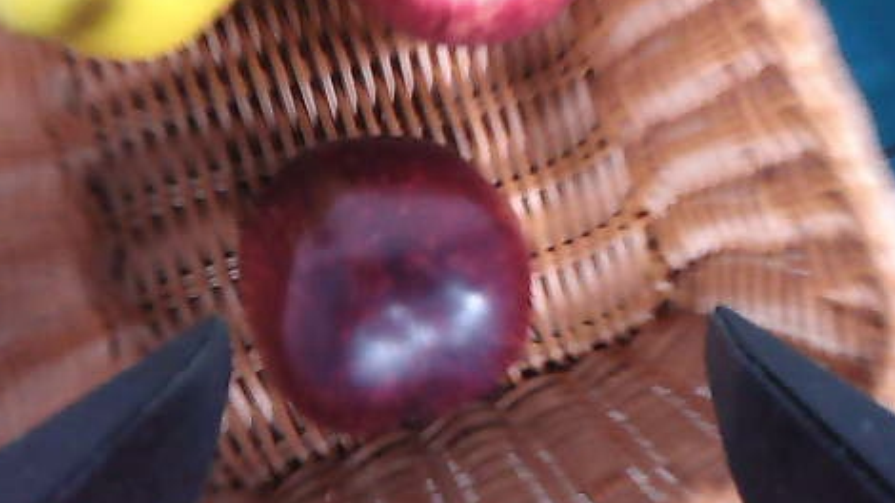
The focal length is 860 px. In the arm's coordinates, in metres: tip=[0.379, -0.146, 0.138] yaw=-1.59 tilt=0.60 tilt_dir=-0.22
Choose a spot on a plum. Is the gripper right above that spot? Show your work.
Plum: pixel (385, 282)
Spot straight below the gripper: (445, 336)
Offset right in the image ≈ -0.012 m
Offset up in the image ≈ 0.010 m
Image right, in the arm's axes = (cos(yaw), sin(yaw)) = (cos(-1.59), sin(-1.59)) = (-0.019, -1.000)
Image up, in the arm's axes = (-sin(yaw), cos(yaw)) = (1.000, -0.019)
Move = offset right × image right + offset up × image up = -0.012 × (-0.019, -1.000) + 0.010 × (1.000, -0.019) = (0.010, 0.012) m
Target = tip + move = (0.379, -0.146) + (0.010, 0.012) = (0.389, -0.134) m
Length of the move = √(0.010² + 0.012²) = 0.016 m
Lined up (within 0.02 m)? 0.016 < 0.02, so yes
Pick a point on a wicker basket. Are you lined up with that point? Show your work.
Wicker basket: pixel (760, 109)
Spot straight below the gripper: (445, 336)
Offset right in the image ≈ 0.074 m
Offset up in the image ≈ 0.050 m
Image right, in the arm's axes = (cos(yaw), sin(yaw)) = (cos(-1.59), sin(-1.59)) = (-0.019, -1.000)
Image up, in the arm's axes = (-sin(yaw), cos(yaw)) = (1.000, -0.019)
Move = offset right × image right + offset up × image up = 0.074 × (-0.019, -1.000) + 0.050 × (1.000, -0.019) = (0.049, -0.075) m
Target = tip + move = (0.379, -0.146) + (0.049, -0.075) = (0.428, -0.221) m
Length of the move = √(0.049² + (-0.075)²) = 0.090 m
Lined up (within 0.02 m)? 0.090 ≥ 0.02, so no
